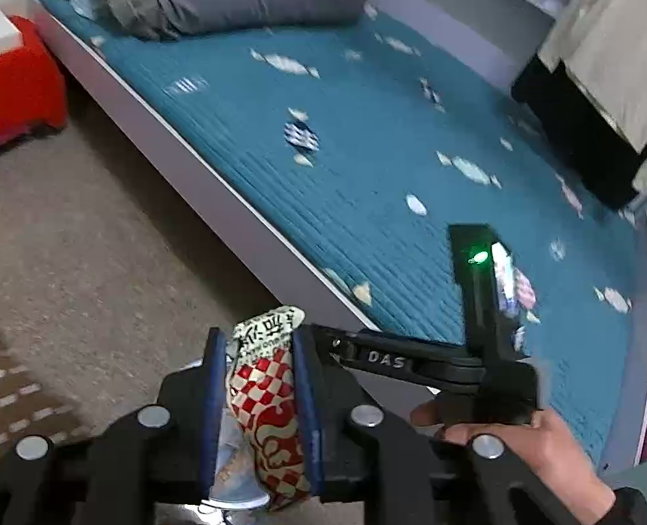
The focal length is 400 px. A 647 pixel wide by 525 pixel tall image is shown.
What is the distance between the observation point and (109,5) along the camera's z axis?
2.206 ft

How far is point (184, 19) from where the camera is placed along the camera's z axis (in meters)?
0.746

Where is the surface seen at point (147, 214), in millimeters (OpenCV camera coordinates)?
(-476, -129, 1011)

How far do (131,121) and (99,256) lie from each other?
36.2 centimetres

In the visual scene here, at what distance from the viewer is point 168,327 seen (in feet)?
2.832

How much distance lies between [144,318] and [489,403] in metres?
0.828

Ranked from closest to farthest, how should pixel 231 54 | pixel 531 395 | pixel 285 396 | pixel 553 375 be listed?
pixel 285 396 < pixel 531 395 < pixel 553 375 < pixel 231 54

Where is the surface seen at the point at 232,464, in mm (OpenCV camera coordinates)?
(-25, 61, 107)

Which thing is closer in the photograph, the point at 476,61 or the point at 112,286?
the point at 112,286

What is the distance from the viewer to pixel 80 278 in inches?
33.04

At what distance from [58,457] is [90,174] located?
1.184m

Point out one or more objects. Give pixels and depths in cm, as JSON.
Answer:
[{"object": "crumpled red-and-white checkered snack wrapper", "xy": [268, 390], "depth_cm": 11.1}]

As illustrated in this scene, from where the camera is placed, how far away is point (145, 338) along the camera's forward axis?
32.54 inches

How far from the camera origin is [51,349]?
720mm

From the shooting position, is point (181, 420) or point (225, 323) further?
point (225, 323)

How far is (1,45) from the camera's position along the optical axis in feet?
2.247

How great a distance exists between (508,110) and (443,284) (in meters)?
0.934

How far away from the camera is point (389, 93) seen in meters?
0.968
